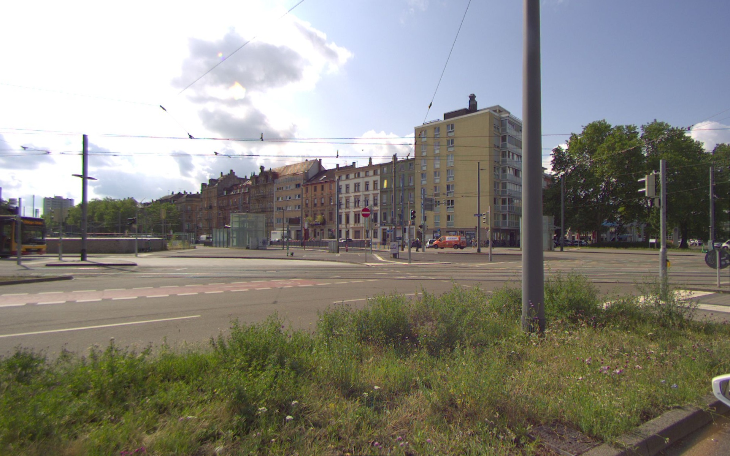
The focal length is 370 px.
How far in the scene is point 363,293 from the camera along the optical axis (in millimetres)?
9910

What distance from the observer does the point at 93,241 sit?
34145 mm

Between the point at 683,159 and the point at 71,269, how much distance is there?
7400 centimetres

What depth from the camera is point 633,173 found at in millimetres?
54529

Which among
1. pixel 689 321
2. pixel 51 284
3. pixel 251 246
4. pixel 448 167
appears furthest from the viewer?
pixel 448 167

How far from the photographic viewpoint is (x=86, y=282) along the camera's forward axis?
37.7 feet

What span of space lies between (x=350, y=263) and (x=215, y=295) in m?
11.0

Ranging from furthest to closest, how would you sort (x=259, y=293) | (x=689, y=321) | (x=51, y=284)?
1. (x=51, y=284)
2. (x=259, y=293)
3. (x=689, y=321)

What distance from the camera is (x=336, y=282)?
12131mm

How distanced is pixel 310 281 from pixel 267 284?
5.01 feet

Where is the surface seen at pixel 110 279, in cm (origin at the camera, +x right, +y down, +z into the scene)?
(-842, 154, 1225)

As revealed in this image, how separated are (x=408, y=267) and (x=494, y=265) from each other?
4.72 meters

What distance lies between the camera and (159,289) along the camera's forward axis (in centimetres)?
1013

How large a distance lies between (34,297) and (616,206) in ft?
278

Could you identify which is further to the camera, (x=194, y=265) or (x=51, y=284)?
(x=194, y=265)

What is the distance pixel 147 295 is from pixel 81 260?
14730 mm

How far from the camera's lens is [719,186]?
5844 centimetres

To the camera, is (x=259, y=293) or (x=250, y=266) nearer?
(x=259, y=293)

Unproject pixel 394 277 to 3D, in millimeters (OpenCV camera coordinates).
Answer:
(972, 1635, 13435)

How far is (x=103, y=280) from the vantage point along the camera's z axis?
1218cm

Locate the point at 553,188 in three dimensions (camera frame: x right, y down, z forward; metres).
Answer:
(31.16, -6.78, 62.88)

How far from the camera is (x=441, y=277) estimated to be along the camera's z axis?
45.2ft
